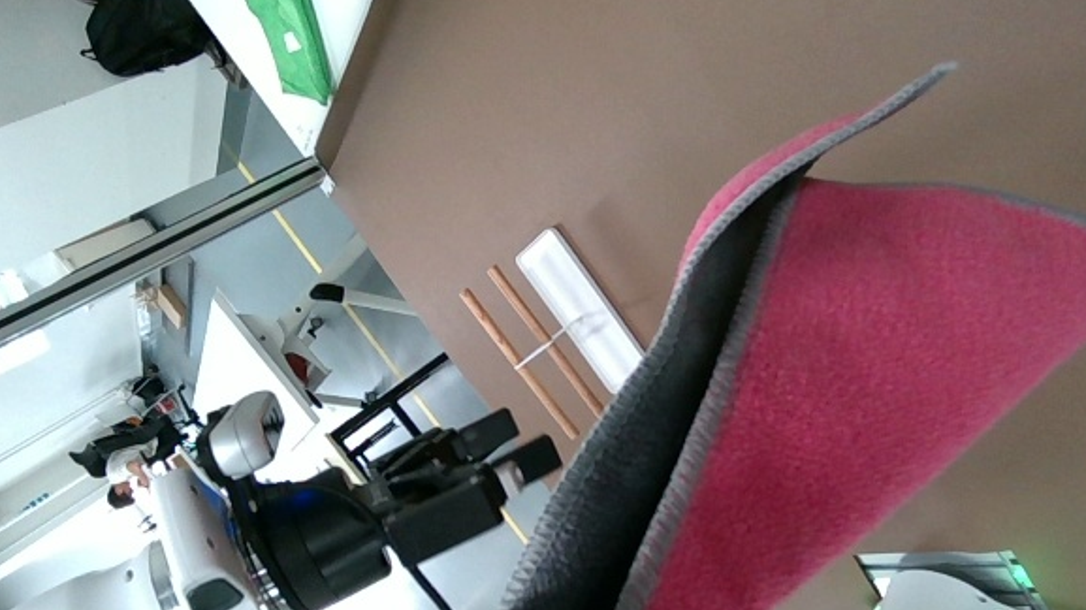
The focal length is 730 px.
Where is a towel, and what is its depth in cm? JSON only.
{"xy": [849, 328], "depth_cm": 19.8}
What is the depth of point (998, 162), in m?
0.556
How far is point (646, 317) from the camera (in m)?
0.938
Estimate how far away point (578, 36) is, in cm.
75.8
